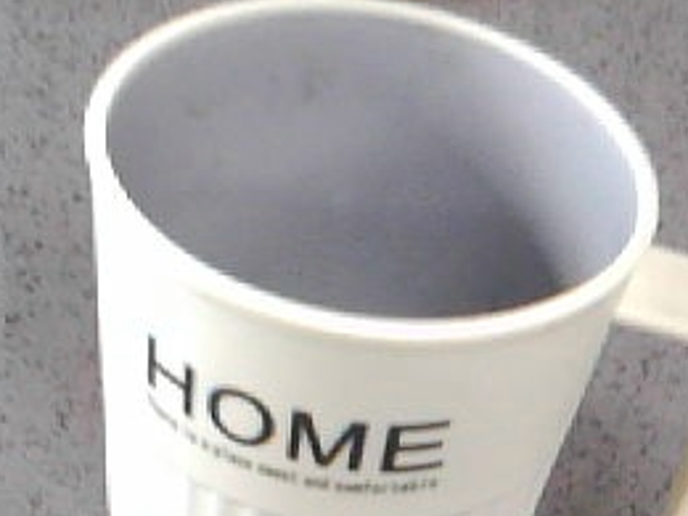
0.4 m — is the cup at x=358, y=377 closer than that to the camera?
yes
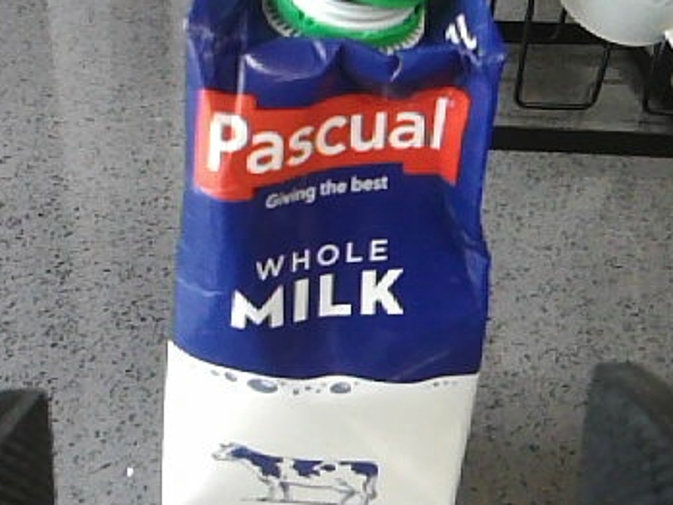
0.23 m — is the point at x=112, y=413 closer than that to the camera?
no
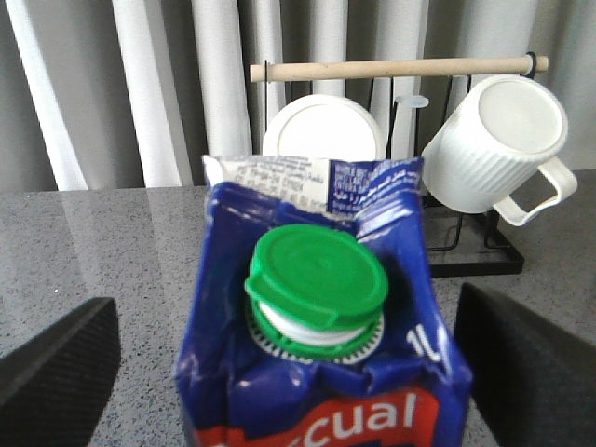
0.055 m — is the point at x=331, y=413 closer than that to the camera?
no
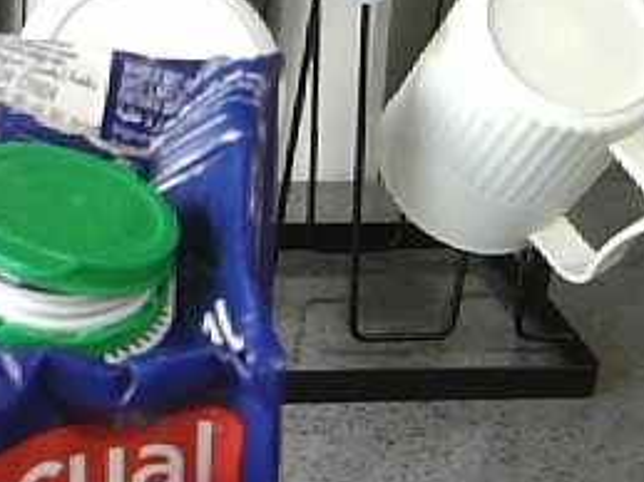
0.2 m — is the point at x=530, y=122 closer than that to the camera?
no
